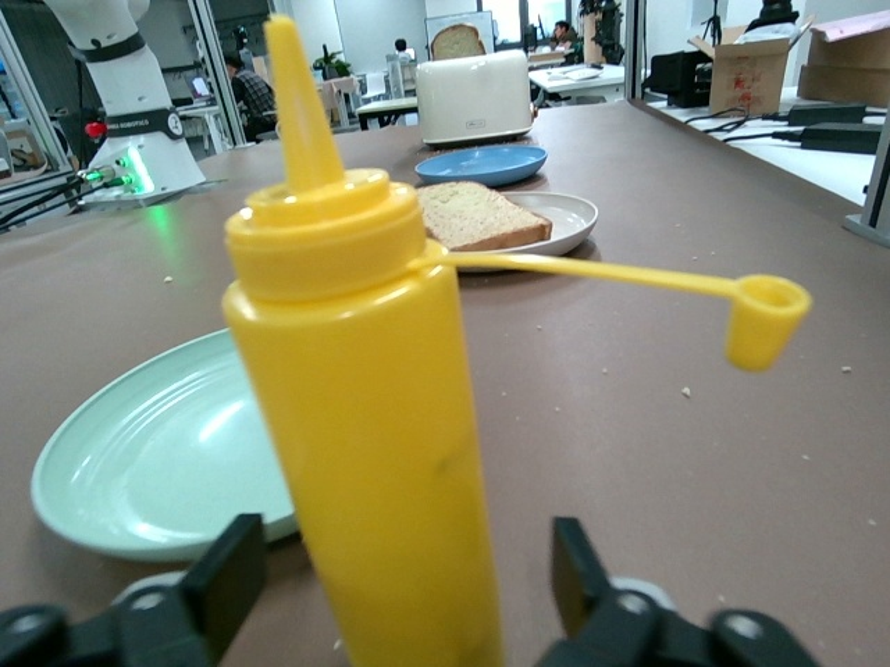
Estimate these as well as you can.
What's the camera's distance to the bottle at (374, 459)?
A: 0.058 metres
B: 0.106 metres
=> B: 0.106 metres
Along the hand's up/down axis, how far is the bottle at (374, 459) from the gripper's pointing line?
A: up 0.042 metres
B: down 0.042 metres
=> A: up 0.042 metres
How much left-right adjustment before the fingers are lined up with the bottle at (374, 459)? Give it in meters.
=> left 0.004 metres
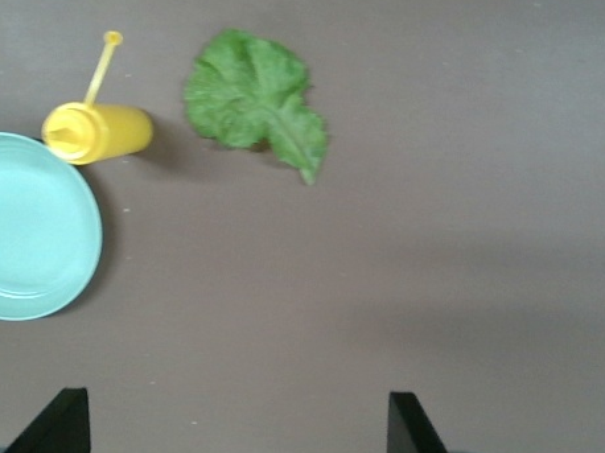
What's the camera's distance to the ruffled green lettuce leaf at (254, 104)?
A: 0.248 metres
B: 0.510 metres
=> B: 0.510 metres
Along the hand's up/down axis, how far is the yellow squeeze bottle at (102, 130) from the gripper's pointing line?
A: up 0.100 metres
B: down 0.100 metres
=> A: up 0.100 metres
How much left-right adjustment before the fingers are lined up with the yellow squeeze bottle at (102, 130)?
A: left 0.122 metres
B: right 0.122 metres
=> A: left 0.122 metres
